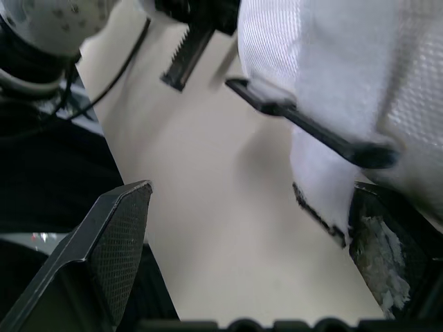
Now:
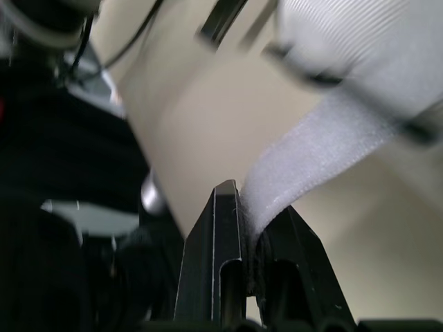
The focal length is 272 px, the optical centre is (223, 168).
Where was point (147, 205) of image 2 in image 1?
hidden
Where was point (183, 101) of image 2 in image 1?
[161, 138]
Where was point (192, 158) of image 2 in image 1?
[170, 194]
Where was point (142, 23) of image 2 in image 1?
[124, 63]
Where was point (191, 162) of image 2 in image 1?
[169, 198]
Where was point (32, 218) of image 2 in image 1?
[14, 262]
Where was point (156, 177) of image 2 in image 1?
hidden
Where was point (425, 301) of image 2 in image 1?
out of view
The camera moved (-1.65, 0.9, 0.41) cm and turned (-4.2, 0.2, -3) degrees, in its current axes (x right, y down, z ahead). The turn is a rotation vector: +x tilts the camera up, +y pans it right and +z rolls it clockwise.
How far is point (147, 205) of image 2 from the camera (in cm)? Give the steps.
Same point in image 1: hidden, so can't triangulate
Depth ≈ 37.0 cm
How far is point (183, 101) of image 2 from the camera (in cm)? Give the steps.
Same point in image 1: (161, 138)
Lens distortion: small
Without the rotation = (161, 138) rotated by (4.2, -0.2, 3) degrees = (161, 114)
Disparity in x = 161 − 183 = -22 px
Pixels from centre = 161 − 223 = -62 px
Depth = (focal length × move right − pixels from centre × move ahead) / disparity = (272 × (-1.65) − (-62) × 0.41) / (-22) = (-448.8 − (-25.42)) / (-22) = -423.38 / (-22) = 19.2 cm
